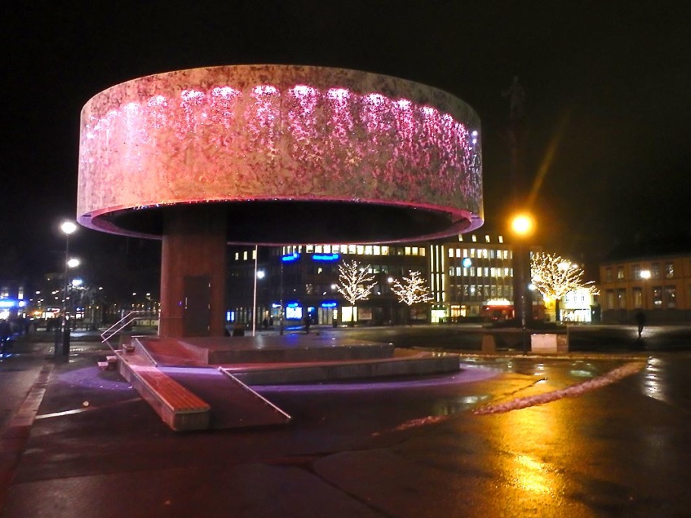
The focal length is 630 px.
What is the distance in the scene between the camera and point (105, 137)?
20073 millimetres

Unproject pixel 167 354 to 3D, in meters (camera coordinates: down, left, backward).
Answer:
(2.88, 5.36, -18.98)

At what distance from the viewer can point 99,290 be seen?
7785 centimetres

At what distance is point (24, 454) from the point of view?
889 centimetres

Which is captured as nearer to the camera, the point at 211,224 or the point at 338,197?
the point at 338,197

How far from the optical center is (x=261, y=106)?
719 inches

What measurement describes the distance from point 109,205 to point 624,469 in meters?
16.7

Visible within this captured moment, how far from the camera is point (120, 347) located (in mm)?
24268

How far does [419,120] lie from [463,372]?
7.96 m

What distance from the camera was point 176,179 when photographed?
60.7ft

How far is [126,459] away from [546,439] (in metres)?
6.17

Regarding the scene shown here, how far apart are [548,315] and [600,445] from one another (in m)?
63.2

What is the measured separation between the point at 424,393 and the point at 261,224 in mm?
14940

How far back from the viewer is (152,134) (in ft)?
61.9

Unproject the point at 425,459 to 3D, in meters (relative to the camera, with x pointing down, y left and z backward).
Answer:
(2.69, -1.07, -8.36)

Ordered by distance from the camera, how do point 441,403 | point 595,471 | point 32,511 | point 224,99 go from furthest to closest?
point 224,99
point 441,403
point 595,471
point 32,511

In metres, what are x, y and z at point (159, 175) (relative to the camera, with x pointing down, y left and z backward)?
(-2.47, 5.51, -18.70)

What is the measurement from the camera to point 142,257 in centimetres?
8013

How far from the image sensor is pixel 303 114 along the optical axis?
60.2 feet

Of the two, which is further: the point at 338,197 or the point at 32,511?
the point at 338,197

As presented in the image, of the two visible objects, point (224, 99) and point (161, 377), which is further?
point (224, 99)

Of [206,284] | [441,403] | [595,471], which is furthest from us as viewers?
[206,284]

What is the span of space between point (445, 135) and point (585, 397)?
983 cm
